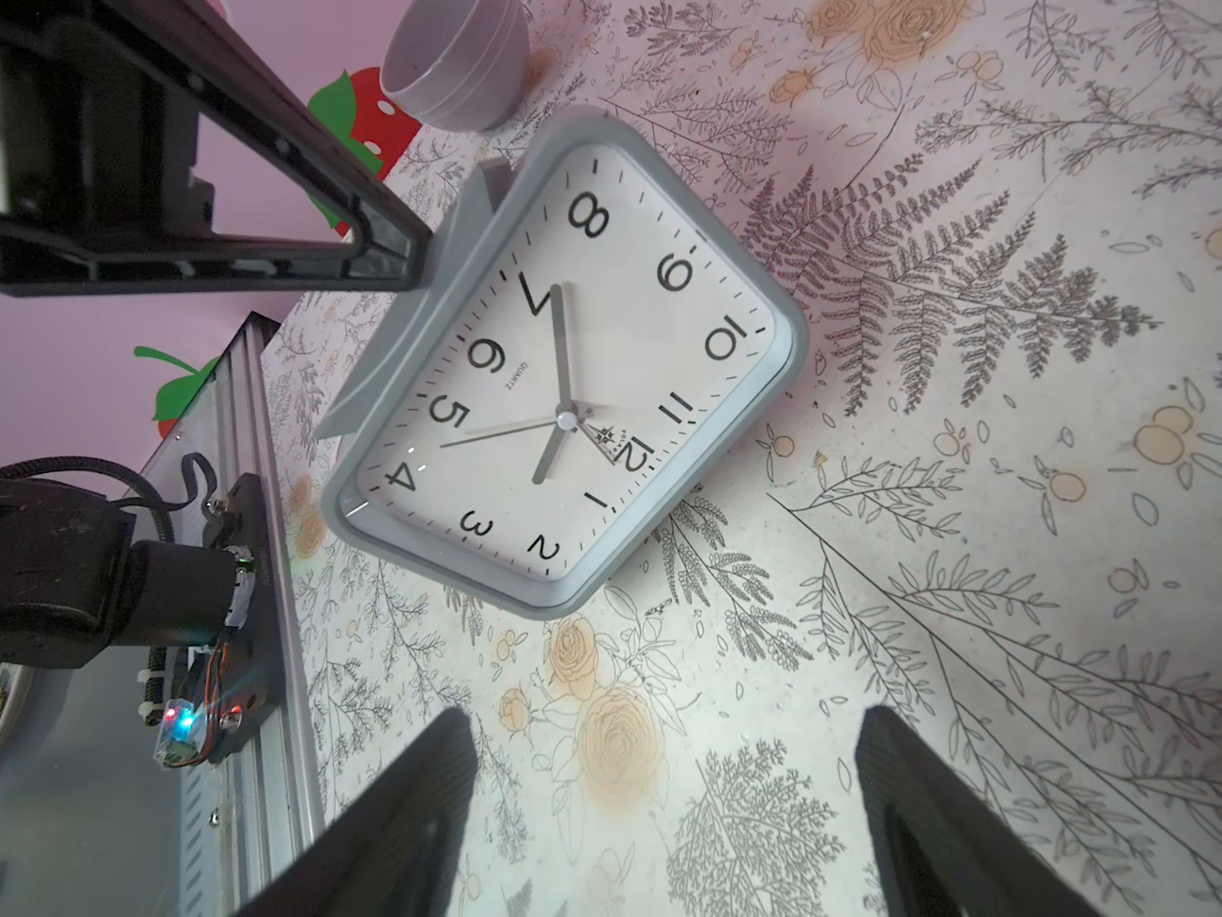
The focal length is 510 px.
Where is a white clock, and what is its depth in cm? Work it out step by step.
Position in the image: (554, 387)
Endpoints: (373, 553), (700, 202)
Apparent span = √((700 - 373)² + (553 - 202)²) = 480 px
Actual span ≈ 13.8 cm
Depth = focal length × actual span / apparent span = 510 × 13.8 / 480 = 14.7 cm
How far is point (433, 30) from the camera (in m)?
0.388
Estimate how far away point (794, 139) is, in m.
0.243
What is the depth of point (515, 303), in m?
0.142
